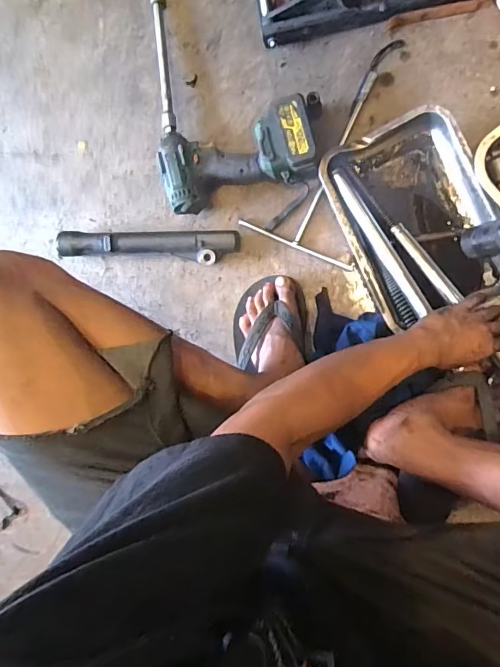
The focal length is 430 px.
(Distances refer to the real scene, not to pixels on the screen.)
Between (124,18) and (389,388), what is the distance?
74.9 centimetres

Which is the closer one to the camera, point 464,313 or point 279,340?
point 464,313

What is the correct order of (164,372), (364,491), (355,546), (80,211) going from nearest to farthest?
(355,546) < (164,372) < (364,491) < (80,211)

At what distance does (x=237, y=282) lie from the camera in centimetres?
71.9

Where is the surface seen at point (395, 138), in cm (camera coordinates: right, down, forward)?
(23.1, -31.1, 63.3)

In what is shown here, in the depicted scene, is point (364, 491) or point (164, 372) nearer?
point (164, 372)

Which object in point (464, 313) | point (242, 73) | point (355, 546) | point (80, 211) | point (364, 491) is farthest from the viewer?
point (80, 211)

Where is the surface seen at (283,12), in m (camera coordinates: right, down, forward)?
(0.054, -0.525, 0.637)

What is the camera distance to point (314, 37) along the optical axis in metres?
0.649

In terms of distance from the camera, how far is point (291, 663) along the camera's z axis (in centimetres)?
30.2

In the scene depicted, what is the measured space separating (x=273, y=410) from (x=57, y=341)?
0.732 feet

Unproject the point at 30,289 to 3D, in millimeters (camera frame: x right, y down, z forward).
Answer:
(-213, -47, 449)

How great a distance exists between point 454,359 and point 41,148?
75.1 cm

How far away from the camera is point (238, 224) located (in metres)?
0.701

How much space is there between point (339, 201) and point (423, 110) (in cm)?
18.4

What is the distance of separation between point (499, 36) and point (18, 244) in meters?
0.891

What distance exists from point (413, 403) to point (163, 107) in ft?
2.000

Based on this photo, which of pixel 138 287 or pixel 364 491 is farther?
pixel 138 287

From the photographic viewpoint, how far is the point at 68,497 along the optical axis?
46.4cm

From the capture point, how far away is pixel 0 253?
0.450 m

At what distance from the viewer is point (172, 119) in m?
0.692

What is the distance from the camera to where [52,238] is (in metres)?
0.769

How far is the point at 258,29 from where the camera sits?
2.182 feet
